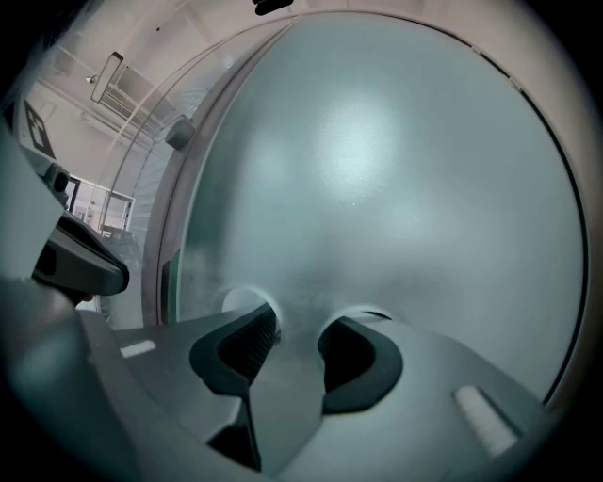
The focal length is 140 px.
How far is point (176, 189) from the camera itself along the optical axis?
9.1 cm

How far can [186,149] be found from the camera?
0.320 ft

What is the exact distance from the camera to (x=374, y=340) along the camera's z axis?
0.172 ft

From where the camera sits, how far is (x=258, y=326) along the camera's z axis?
75 millimetres

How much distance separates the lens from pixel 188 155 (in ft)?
0.312

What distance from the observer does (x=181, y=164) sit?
95mm
